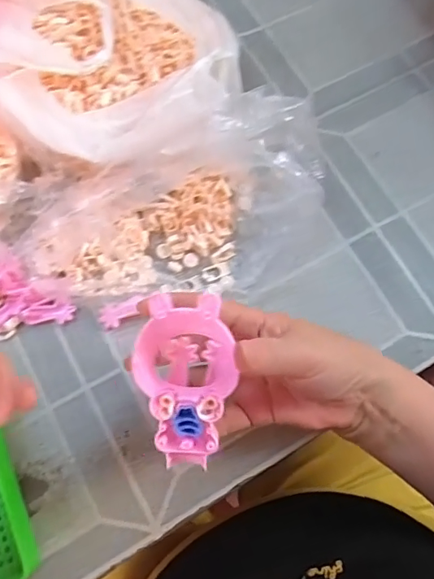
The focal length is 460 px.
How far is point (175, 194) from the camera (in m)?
0.325
